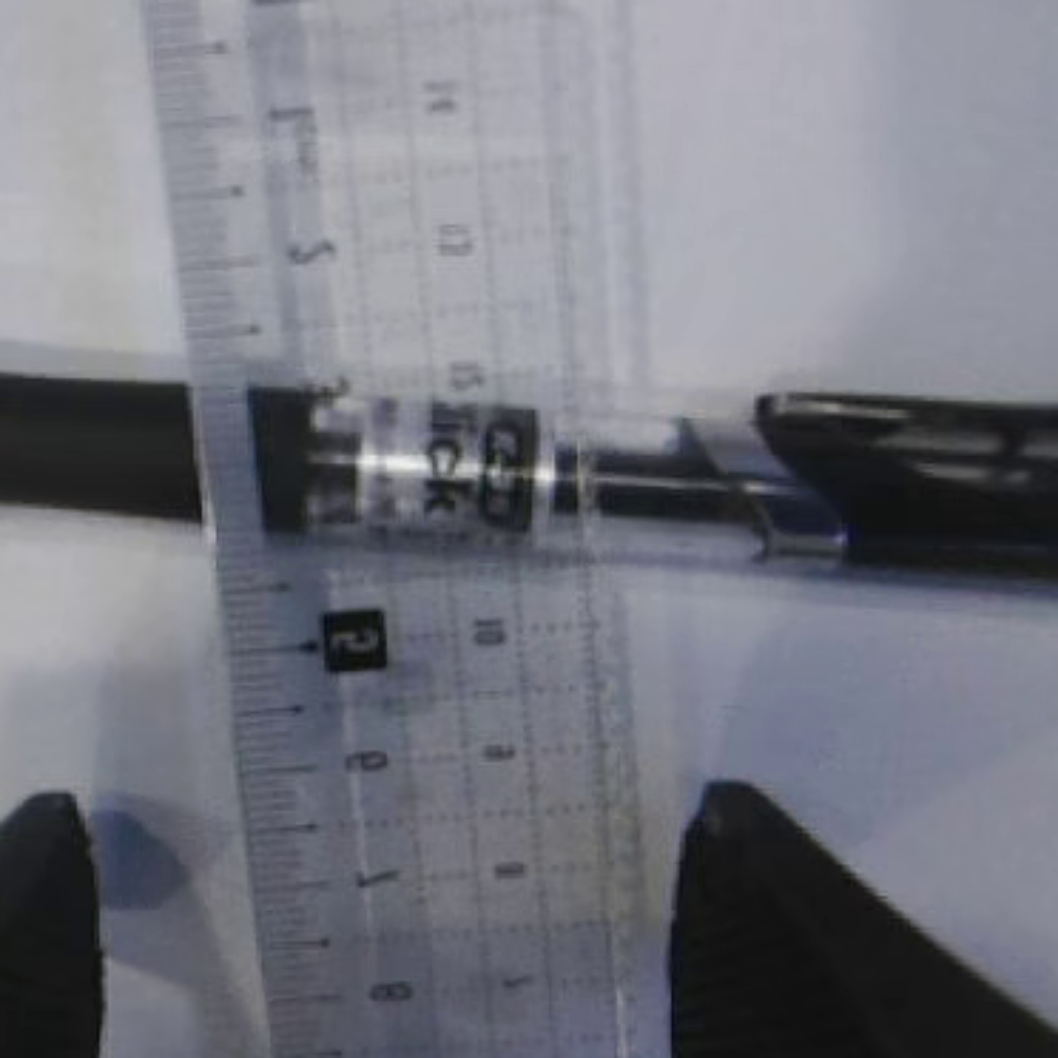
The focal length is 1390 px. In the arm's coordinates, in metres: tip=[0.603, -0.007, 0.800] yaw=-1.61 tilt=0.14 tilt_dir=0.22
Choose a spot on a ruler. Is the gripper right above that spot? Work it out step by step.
Ruler: pixel (376, 78)
Going straight down, the gripper lands at: (378, 830)
Offset right in the picture ≈ 0.000 m
Offset up in the picture ≈ 0.062 m
Picture right, in the arm's axes = (cos(yaw), sin(yaw)) = (cos(-1.61), sin(-1.61)) = (-0.039, -0.999)
Picture up, in the arm's axes = (-sin(yaw), cos(yaw)) = (0.999, -0.039)
Move = offset right * picture right + offset up * picture up = 0.000 * (-0.039, -0.999) + 0.062 * (0.999, -0.039) = (0.062, -0.002) m
Target = tip + move = (0.603, -0.007) + (0.062, -0.002) = (0.665, -0.009) m
Distance to move = sqrt(0.062^2 + (-0.002)^2) = 0.062 m
Lined up (within 0.02 m)? 0.062 >= 0.02, so no
